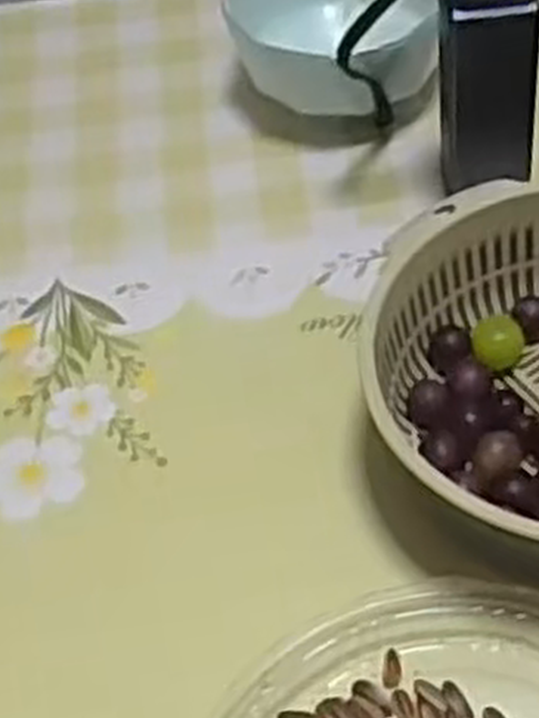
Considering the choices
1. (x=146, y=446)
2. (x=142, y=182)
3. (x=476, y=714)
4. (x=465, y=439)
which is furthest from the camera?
(x=142, y=182)

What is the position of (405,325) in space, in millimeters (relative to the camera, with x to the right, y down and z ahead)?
(71, -17, 580)

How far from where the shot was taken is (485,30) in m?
0.614

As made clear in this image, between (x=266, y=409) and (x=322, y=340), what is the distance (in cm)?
5.7

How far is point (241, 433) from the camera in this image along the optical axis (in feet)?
1.994

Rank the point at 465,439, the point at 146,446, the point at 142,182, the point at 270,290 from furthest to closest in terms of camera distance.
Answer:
the point at 142,182
the point at 270,290
the point at 146,446
the point at 465,439

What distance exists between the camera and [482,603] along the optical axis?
1.621 ft

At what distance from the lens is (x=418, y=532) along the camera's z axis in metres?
0.556

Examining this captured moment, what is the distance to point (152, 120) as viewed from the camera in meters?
0.795

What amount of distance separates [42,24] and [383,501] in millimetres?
494

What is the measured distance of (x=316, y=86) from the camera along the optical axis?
2.413 feet

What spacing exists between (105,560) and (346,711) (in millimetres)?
161

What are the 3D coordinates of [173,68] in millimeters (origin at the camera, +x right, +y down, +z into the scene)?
(-63, -196, 830)

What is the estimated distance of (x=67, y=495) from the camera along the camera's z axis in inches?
23.57

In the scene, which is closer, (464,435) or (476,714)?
(476,714)

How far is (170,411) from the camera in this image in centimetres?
62.4

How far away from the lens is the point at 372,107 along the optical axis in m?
0.726

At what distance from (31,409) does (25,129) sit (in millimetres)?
247

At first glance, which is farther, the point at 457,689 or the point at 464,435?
the point at 464,435

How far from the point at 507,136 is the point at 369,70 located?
0.104 meters

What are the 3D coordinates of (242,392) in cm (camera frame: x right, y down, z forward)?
(-1.4, 1.9, 62.7)

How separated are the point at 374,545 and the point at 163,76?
1.360ft

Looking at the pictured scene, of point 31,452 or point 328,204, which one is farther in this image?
point 328,204
